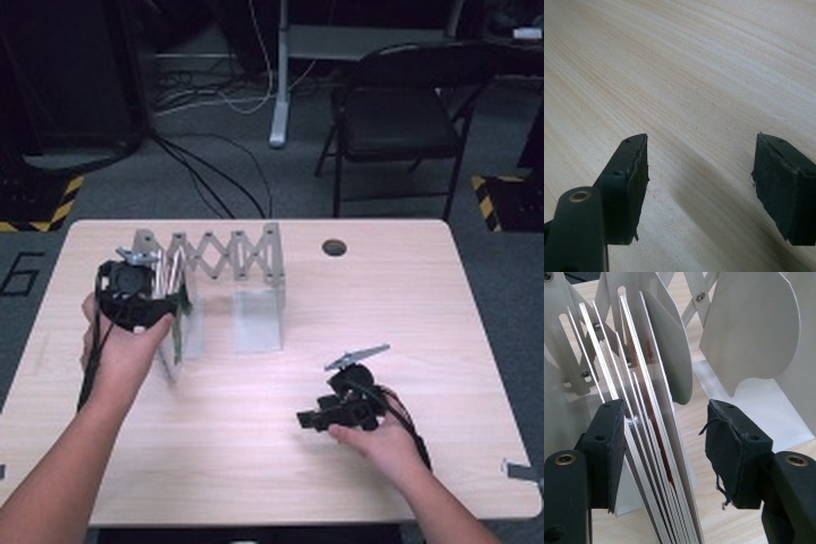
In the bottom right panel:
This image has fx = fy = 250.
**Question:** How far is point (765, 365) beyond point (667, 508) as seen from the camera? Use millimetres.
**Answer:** I'd say 59 millimeters.

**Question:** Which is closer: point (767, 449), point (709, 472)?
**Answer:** It looks like point (767, 449) is nearer.

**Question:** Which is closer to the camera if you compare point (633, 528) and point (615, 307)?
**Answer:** point (615, 307)

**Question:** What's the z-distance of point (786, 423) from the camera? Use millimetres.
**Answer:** That's 285 millimeters.

